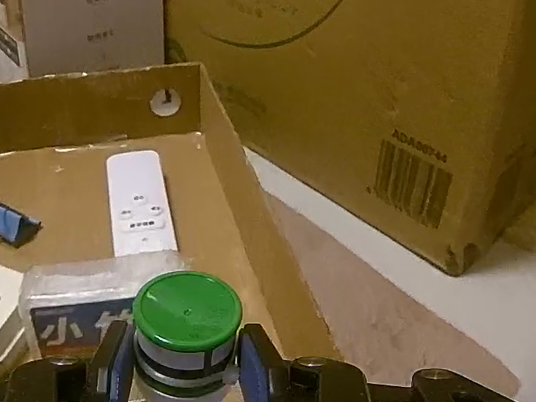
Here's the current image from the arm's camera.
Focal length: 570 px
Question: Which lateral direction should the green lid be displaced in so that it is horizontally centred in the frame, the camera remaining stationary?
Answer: Right.

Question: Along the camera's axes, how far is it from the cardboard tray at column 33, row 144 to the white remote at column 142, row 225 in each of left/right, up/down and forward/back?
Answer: Right 10.0 centimeters, then down 6.3 centimeters, then back 9.9 centimeters.

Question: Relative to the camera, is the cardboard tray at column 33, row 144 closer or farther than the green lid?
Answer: Farther.

